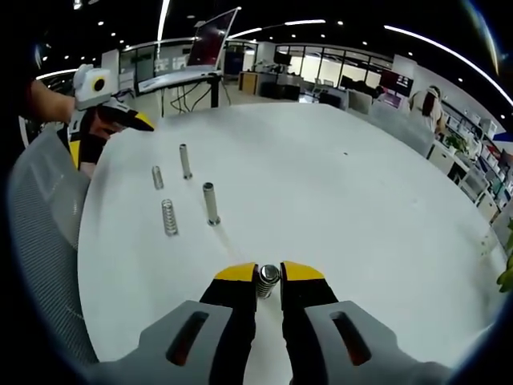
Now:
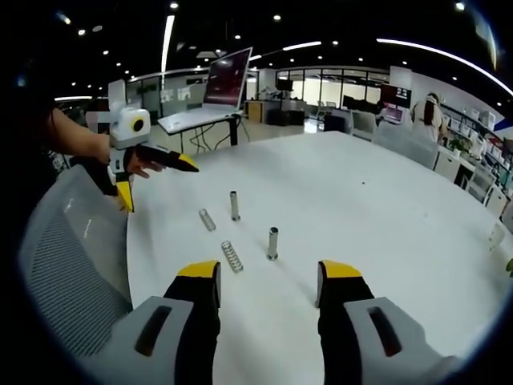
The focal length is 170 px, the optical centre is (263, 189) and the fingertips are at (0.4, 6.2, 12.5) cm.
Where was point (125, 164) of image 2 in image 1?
[85, 125]
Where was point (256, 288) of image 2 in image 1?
[186, 256]
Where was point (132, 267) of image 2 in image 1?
[82, 227]
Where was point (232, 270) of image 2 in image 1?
[166, 233]
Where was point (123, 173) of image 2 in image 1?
[77, 133]
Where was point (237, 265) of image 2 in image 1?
[172, 228]
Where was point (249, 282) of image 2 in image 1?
[182, 248]
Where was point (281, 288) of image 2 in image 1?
[215, 261]
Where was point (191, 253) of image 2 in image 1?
[136, 214]
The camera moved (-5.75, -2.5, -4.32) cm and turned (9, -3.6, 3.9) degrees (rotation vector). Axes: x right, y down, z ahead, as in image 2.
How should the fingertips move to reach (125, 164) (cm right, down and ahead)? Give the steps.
Match in image 1: (85, 125)
Lens distortion: too large to triangulate
Depth by eye ≈ 20.4 cm
Right of the camera ≈ -22.0 cm
Down from the camera ≈ -3.9 cm
Offset = (right, down, depth) - fingertips = (-22.0, -3.9, 20.4) - (0.4, 6.2, 12.5) = (-22.4, -10.1, 7.9) cm
Between the fingers? no
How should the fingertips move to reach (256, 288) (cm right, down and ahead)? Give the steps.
Match in image 1: (186, 256)
Lens distortion: too large to triangulate
Depth by eye ≈ 19.3 cm
Right of the camera ≈ -0.9 cm
Down from the camera ≈ 12.8 cm
Offset = (right, down, depth) - fingertips = (-0.9, 12.8, 19.3) - (0.4, 6.2, 12.5) = (-1.3, 6.6, 6.8) cm
Between the fingers? no
